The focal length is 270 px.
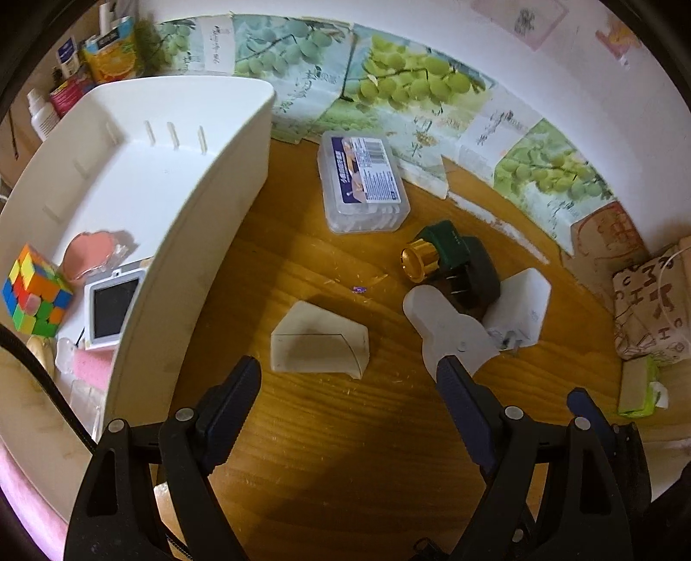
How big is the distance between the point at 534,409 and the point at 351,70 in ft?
1.333

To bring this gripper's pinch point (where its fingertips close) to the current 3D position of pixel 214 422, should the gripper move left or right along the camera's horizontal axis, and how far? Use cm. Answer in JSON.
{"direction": "left", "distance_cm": 4.1}

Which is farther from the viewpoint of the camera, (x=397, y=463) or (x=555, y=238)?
(x=555, y=238)

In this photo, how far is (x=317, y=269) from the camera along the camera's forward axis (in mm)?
193

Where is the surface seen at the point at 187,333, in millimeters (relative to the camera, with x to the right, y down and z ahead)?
(-102, 29, 148)

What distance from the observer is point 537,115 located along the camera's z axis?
17.8 centimetres

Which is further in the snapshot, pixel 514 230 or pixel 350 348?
pixel 514 230

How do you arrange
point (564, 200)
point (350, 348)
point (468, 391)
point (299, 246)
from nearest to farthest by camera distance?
point (468, 391), point (350, 348), point (299, 246), point (564, 200)

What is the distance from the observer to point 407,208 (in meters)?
0.188

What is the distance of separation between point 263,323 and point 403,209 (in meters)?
0.130

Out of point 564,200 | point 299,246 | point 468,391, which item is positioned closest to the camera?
point 468,391

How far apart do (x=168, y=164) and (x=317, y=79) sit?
0.194m

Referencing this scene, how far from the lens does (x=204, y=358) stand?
0.160 m

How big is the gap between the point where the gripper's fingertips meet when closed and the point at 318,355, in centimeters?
2.8

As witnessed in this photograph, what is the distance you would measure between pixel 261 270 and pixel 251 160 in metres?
0.078

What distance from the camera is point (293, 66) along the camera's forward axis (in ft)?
0.753

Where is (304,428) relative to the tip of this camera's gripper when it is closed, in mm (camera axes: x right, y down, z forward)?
(-28, 59, 30)

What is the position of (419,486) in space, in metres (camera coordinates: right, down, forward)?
(0.057, 0.154, 0.160)

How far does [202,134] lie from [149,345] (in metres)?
0.187

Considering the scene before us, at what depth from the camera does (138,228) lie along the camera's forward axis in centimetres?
17.2

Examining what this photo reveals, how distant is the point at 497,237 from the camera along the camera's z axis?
0.788 ft

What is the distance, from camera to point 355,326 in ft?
0.530

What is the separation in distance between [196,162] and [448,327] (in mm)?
257

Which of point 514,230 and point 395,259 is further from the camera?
point 514,230

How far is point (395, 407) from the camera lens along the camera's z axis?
0.578 ft

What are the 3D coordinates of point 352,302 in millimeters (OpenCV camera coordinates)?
(4, 10, 192)

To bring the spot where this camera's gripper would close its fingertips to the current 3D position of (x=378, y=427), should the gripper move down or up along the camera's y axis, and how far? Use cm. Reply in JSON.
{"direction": "down", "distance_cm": 6.3}
